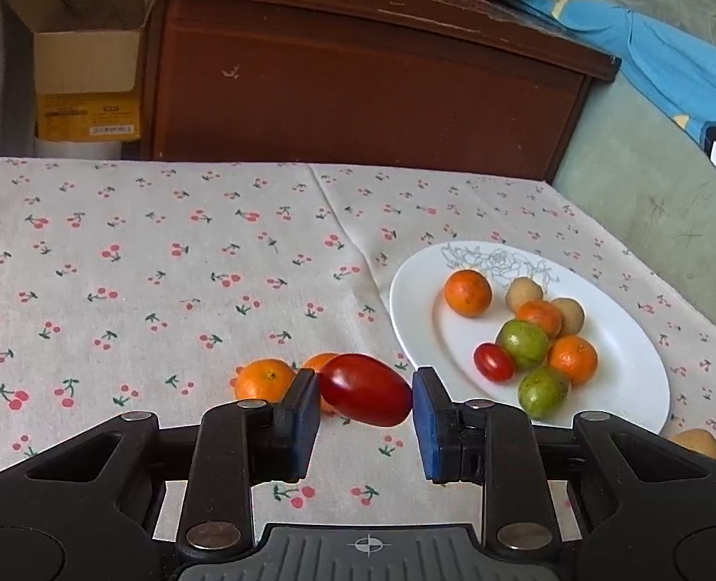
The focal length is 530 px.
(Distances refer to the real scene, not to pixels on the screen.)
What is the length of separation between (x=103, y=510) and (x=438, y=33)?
460 mm

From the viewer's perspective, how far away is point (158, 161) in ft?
1.33

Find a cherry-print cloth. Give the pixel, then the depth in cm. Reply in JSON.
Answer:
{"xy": [121, 273], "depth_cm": 29.9}

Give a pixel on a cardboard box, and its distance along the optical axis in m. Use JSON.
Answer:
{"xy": [86, 60], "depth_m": 0.468}

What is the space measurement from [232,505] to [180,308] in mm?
234

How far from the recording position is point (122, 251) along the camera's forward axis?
1.036ft

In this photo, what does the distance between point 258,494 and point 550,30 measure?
490mm

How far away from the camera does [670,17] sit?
677 mm

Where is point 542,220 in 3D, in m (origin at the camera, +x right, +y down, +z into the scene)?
(0.180, -0.067, 0.493)

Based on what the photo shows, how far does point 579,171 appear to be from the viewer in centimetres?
55.4

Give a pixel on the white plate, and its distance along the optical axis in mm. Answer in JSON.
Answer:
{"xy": [619, 329], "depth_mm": 359}

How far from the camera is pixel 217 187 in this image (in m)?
0.40

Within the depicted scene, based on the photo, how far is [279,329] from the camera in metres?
0.30

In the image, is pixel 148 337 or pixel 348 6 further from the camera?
pixel 348 6

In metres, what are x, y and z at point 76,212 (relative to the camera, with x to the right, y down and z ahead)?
(-0.196, -0.051, 0.331)

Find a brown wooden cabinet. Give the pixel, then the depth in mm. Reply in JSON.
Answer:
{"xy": [355, 82], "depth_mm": 446}

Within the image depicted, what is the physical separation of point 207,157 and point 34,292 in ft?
0.76

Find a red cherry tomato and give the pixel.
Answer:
(364, 388)

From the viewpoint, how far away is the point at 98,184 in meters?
0.36

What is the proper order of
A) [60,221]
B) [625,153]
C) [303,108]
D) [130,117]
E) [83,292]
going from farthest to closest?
[130,117] > [625,153] > [303,108] > [60,221] > [83,292]

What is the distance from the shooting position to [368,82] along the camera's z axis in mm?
449

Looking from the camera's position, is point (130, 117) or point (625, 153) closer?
point (625, 153)
